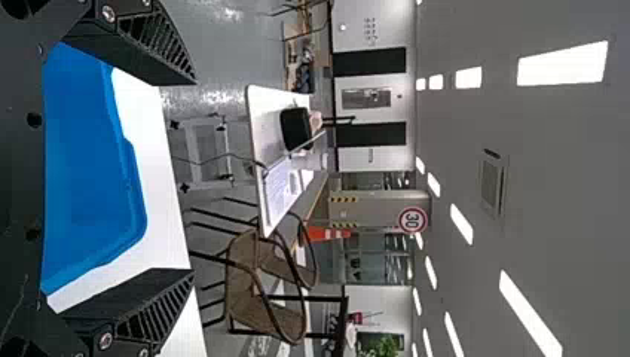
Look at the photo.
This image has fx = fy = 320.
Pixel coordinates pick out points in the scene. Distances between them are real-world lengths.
1. Distance, the spot at 348,232 to the spot at 49,220?
The spot at 348,232 and the spot at 49,220 are 5.29 m apart.
2. How far does the spot at 88,240 lie from the point of view of this shot?
From the lens, the spot at 88,240 is about 0.35 m away.
3. depth check: the spot at 464,333 beyond the spot at 580,220?
yes
